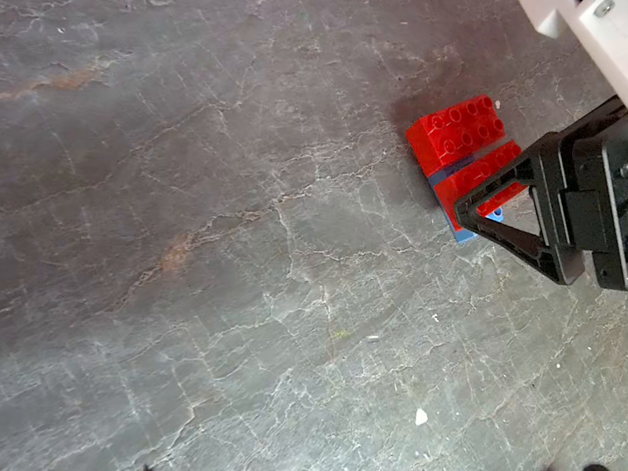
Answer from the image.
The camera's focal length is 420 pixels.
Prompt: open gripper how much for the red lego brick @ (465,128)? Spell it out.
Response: Three centimetres

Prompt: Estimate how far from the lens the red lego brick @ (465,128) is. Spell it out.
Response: Twenty-eight centimetres

